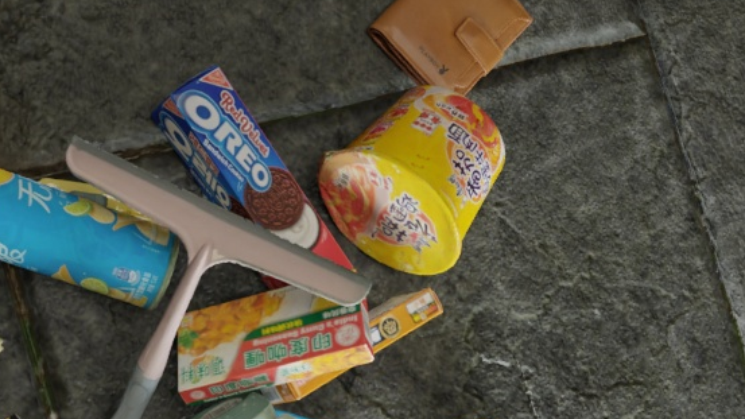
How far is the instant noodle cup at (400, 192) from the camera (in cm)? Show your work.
Edges: (450, 89), (368, 255)
Physical size ≈ 15.8 cm
Size in pixels = √((450 - 368)² + (255 - 89)²) = 185 px
Focal length ≈ 1240 px
Depth = focal length × physical size / size in pixels = 1240 × 15.8 / 185 = 105.9 cm
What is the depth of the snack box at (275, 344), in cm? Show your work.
Edges: (177, 359), (369, 317)
Physical size ≈ 15.7 cm
Size in pixels = √((369 - 177)² + (359 - 317)²) = 197 px
Depth = focal length × physical size / size in pixels = 1240 × 15.7 / 197 = 98.8 cm
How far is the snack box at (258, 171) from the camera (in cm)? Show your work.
Edges: (211, 67), (348, 269)
Physical size ≈ 20.5 cm
Size in pixels = √((348 - 211)² + (269 - 67)²) = 244 px
Depth = focal length × physical size / size in pixels = 1240 × 20.5 / 244 = 104.2 cm
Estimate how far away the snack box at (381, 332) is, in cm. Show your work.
Edges: (272, 396), (438, 296)
Physical size ≈ 16.3 cm
Size in pixels = √((438 - 272)² + (396 - 296)²) = 194 px
Depth = focal length × physical size / size in pixels = 1240 × 16.3 / 194 = 104.2 cm
